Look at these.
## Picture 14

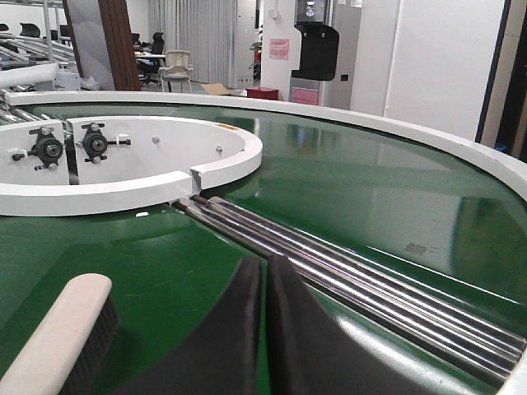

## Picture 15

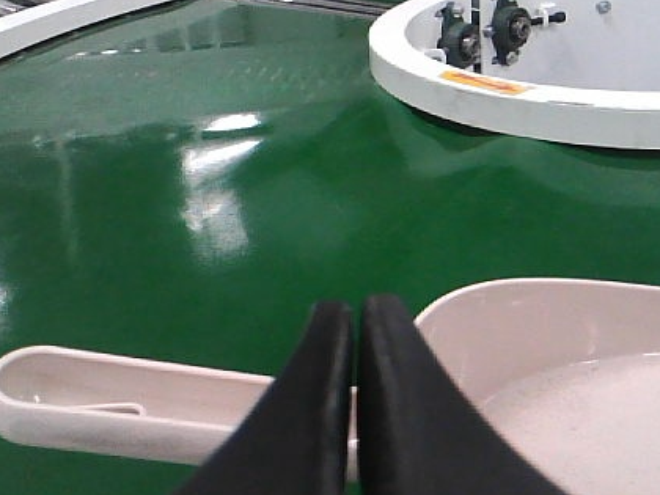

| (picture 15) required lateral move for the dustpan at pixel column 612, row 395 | right |
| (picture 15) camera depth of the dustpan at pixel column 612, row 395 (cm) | 33.4 |
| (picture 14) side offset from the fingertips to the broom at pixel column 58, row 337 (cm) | left by 13.6 |
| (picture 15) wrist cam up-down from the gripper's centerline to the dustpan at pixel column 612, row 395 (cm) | down by 14.6 |
